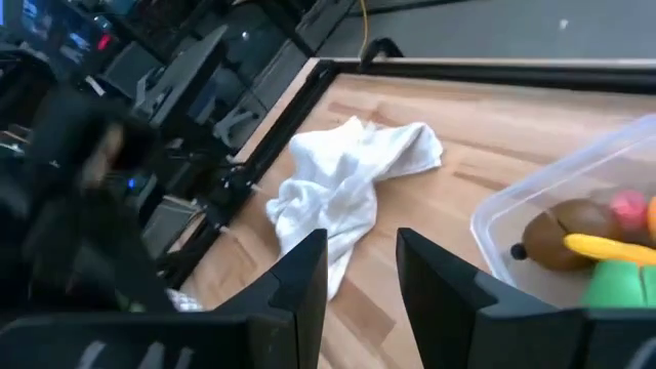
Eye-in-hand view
Q1. Seen from the wrist camera, if the brown kiwi-like ball were carried over to a box held by the gripper, which way would the brown kiwi-like ball move, right or left?
A1. left

Q2. Of the right or left border of the picture, which does the brown kiwi-like ball sit nearer to?
A2. right

Q3. One statement says the yellow banana is right of the image centre; another says it is left. Which should be accepted, the first or the second?
A3. the first

Q4. After a vertical cut through the gripper's center, which piece, left or right, should I keep to hold on to the yellow banana?
A4. right

